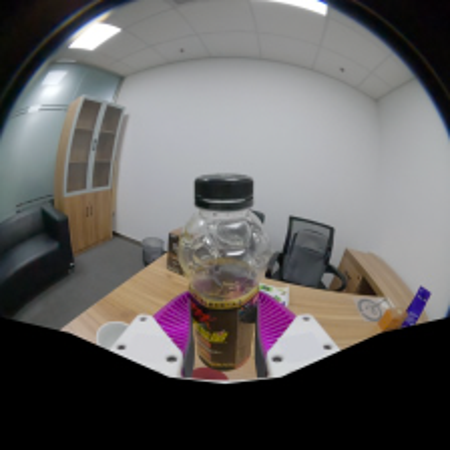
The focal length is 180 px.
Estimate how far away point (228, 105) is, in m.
1.50
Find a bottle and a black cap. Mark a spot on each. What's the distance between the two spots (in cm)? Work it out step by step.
Bottle: at (223, 272), depth ≈ 9.2 cm
Black cap: at (223, 191), depth ≈ 9.1 cm
Offset across the image ≈ 4.3 cm
Depth offset = 9.2 - 9.1 = 0.1 cm
Straight-line distance = sqrt(offset across the image^2 + depth offset^2) = sqrt(4.3^2 + 0.1^2) = 4.3 cm
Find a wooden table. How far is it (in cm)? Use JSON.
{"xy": [137, 294], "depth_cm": 44.9}
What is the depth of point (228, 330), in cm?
10.5
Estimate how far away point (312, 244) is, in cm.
119.8
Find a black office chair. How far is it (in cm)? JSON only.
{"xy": [304, 252], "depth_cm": 117.3}
